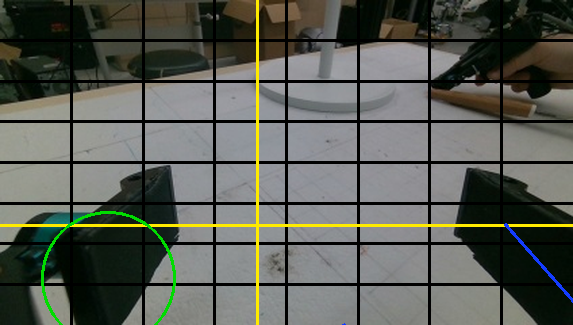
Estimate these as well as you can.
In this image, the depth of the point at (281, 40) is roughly 1977 mm.
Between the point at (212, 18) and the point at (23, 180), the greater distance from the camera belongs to the point at (212, 18).
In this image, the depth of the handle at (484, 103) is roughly 386 mm.
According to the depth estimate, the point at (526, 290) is 71 mm from the camera.
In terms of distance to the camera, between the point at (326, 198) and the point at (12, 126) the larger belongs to the point at (12, 126).
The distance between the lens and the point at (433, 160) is 290 mm.
